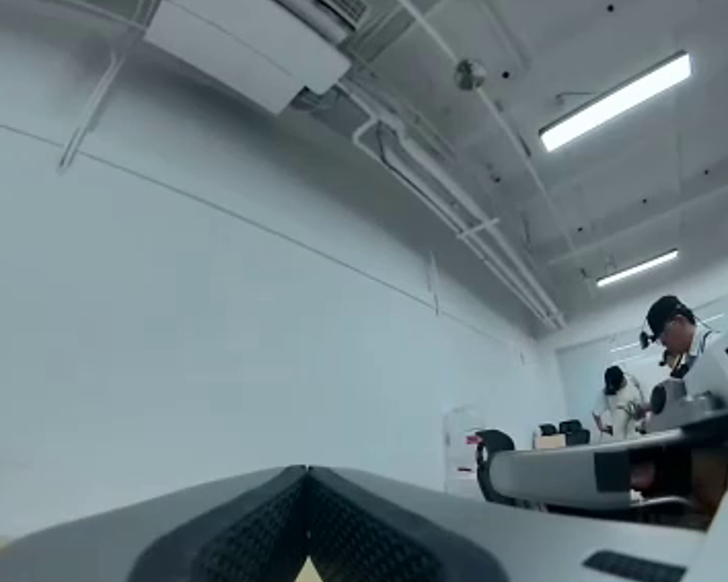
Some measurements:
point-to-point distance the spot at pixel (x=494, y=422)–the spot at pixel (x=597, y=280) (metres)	3.29
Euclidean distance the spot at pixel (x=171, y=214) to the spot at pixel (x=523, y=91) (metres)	3.09
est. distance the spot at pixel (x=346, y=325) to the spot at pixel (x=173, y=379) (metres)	1.00
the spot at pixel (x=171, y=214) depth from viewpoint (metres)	1.18
